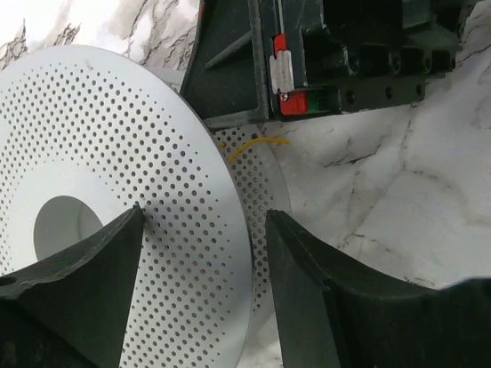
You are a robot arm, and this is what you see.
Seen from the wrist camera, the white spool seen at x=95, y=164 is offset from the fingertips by 5.2 centimeters to the left.
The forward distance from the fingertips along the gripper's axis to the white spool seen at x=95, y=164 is 2.6 centimeters.
